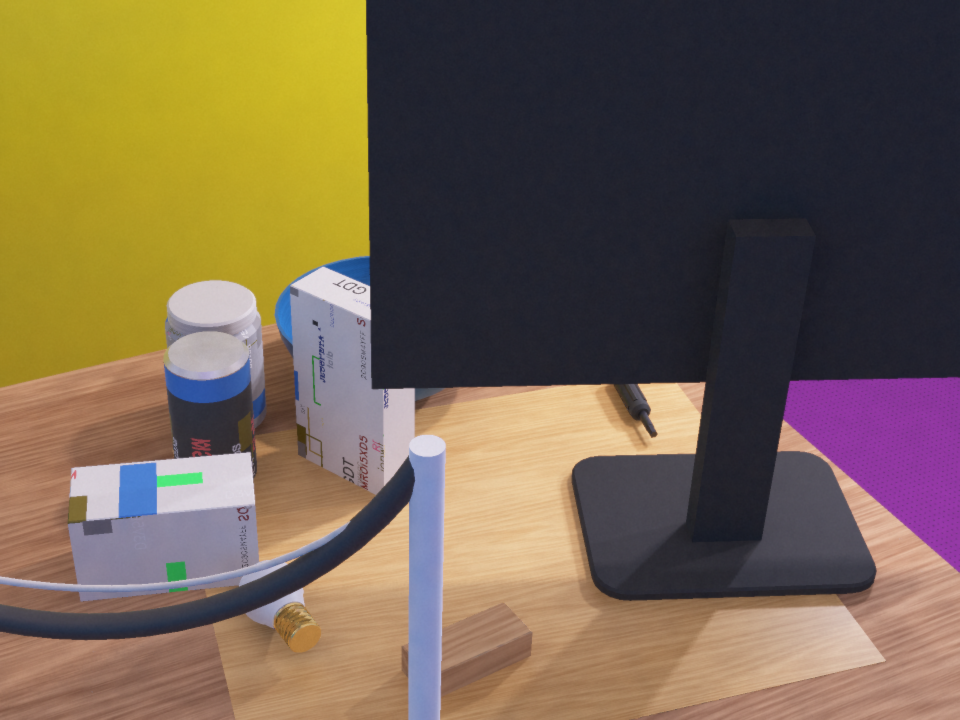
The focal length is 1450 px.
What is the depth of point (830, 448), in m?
2.79
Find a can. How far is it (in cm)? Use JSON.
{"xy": [210, 396], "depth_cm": 111.4}
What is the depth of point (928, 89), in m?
0.96
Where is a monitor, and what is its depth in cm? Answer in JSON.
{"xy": [672, 244], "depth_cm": 100.9}
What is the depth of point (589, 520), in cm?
114.6
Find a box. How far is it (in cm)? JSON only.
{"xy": [162, 522], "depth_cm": 104.0}
